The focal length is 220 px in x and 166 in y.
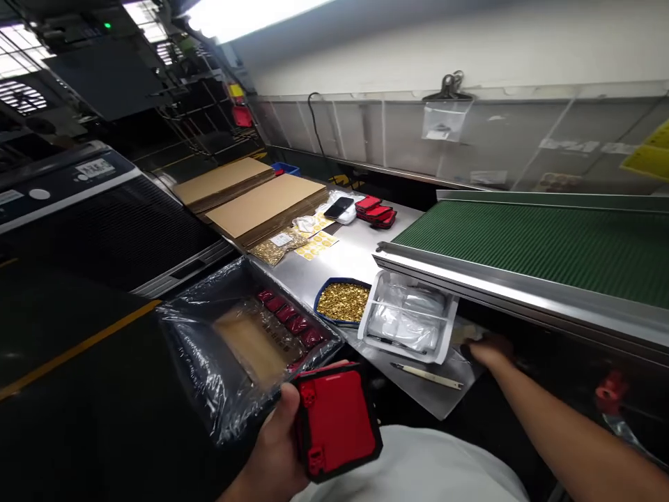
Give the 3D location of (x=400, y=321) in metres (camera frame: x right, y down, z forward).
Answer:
(0.177, 0.254, 0.590)

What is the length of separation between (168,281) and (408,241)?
133.1cm

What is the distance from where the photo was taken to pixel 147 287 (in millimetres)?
1171

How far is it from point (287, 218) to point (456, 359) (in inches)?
33.24

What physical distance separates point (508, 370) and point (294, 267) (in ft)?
2.29

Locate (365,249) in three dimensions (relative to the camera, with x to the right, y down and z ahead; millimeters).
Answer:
(128, -6, 917)

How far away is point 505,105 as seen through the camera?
47.5 cm

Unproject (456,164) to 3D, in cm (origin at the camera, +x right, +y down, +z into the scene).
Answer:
(38.1, -36.1, 68.7)

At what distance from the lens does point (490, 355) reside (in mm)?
435

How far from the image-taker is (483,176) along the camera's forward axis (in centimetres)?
64.0

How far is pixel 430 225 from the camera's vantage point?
0.63 metres

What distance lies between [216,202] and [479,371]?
4.248 ft

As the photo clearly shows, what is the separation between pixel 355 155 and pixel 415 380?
103.5 cm

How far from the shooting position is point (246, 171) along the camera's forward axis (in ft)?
3.79

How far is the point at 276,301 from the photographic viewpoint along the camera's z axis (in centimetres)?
89.1

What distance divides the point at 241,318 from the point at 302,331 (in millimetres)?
296

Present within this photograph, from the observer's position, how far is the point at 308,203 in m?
0.97

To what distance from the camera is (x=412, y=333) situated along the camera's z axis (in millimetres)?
569
